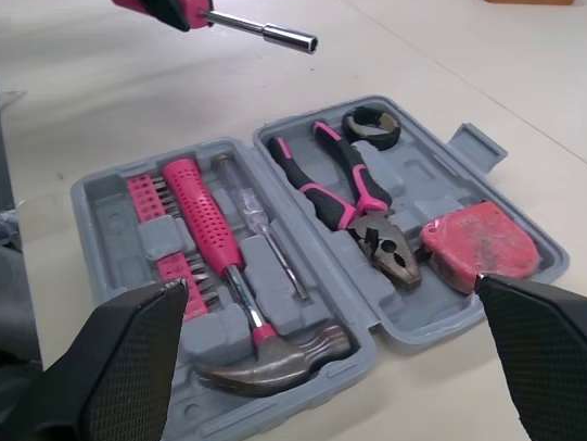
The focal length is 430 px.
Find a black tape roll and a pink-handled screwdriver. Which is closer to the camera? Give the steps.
Black tape roll: at (365, 115), depth ≈ 34.5 cm
Pink-handled screwdriver: at (209, 229), depth ≈ 25.8 cm
Compare the depths: 25.8 < 34.5
Answer: pink-handled screwdriver
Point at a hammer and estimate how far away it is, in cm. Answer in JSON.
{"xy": [284, 365], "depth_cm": 20.4}
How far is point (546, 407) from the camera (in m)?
0.075
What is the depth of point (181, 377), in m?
0.208
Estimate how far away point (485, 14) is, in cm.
51.8
